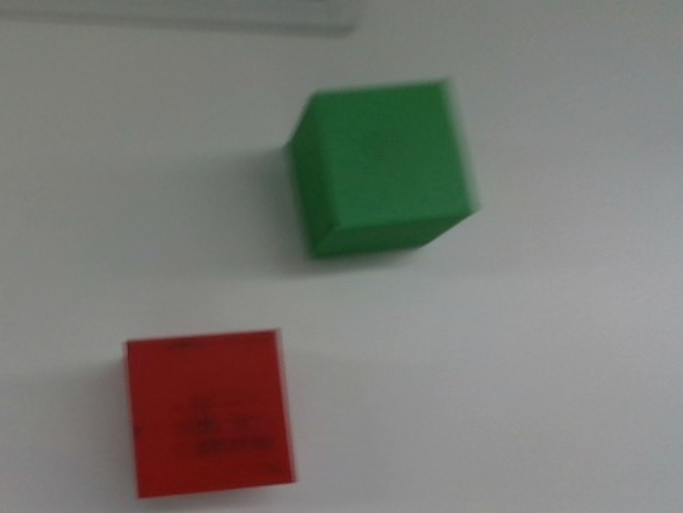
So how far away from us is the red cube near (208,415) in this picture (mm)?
Around 237 mm
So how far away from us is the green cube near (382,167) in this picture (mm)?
Around 262 mm
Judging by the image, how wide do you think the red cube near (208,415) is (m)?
Around 0.048 m
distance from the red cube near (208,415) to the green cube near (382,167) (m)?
Around 0.103 m
